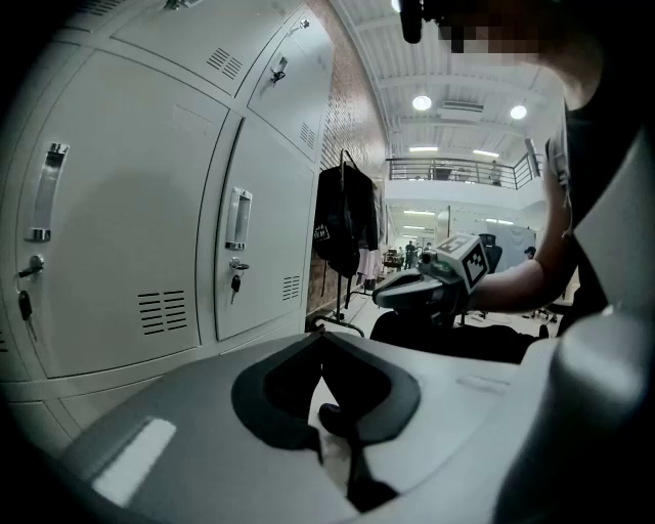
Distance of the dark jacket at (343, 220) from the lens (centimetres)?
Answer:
89.7 cm
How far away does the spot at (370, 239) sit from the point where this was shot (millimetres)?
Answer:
1073 mm
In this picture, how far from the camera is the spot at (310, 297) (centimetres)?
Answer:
133.7 cm
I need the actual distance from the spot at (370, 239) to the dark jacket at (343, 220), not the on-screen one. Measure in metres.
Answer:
0.292 m
